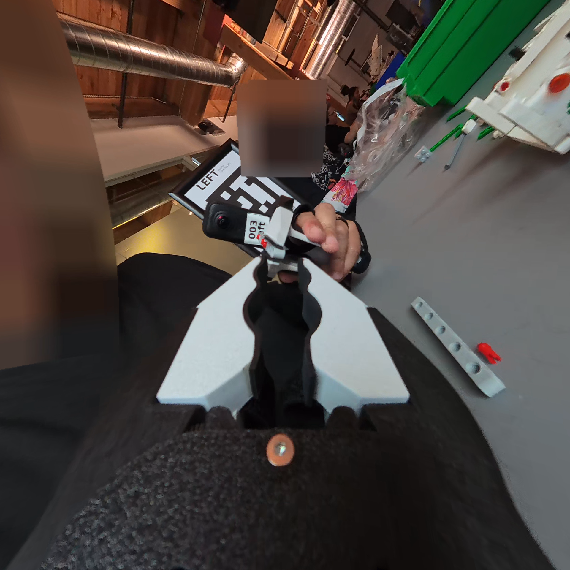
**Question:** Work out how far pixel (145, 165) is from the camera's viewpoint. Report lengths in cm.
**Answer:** Roughly 267 centimetres

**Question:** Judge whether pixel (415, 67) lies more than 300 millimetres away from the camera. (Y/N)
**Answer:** Y

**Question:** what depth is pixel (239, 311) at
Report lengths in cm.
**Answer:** Roughly 9 centimetres

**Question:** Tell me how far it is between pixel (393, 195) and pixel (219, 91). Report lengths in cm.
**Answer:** Roughly 577 centimetres

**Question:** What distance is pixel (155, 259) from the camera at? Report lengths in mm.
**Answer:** Roughly 396 millimetres

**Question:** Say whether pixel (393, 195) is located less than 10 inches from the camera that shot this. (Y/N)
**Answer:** N

